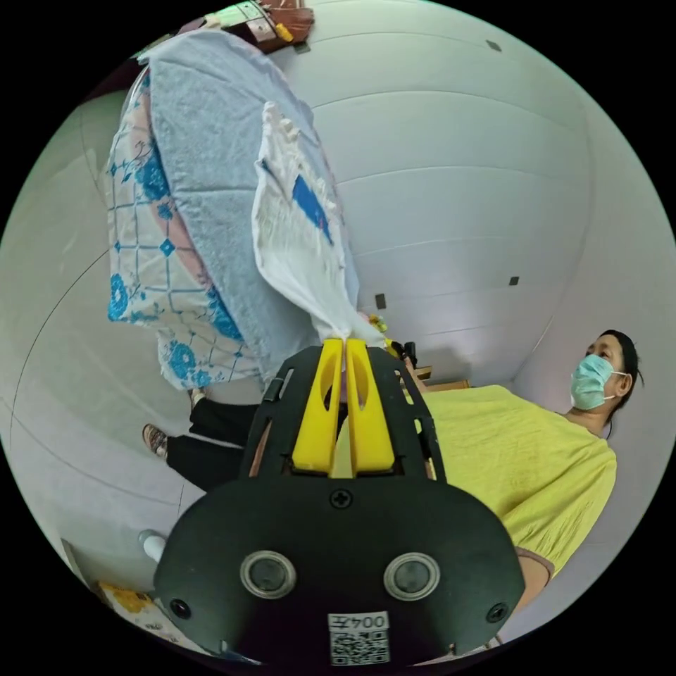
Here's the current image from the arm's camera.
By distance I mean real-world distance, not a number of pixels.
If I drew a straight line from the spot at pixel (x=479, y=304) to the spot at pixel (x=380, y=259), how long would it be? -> Approx. 1019 mm
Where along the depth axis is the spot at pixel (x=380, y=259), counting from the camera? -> Approx. 1360 mm
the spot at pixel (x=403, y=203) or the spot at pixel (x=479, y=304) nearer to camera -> The spot at pixel (x=403, y=203)
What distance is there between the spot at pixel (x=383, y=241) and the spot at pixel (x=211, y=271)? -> Approx. 1295 mm
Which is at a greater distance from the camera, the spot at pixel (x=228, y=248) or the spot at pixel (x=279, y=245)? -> The spot at pixel (x=279, y=245)
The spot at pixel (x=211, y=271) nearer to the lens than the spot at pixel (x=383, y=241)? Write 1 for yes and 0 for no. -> 1
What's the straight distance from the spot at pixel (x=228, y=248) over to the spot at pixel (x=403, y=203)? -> Approx. 1226 mm
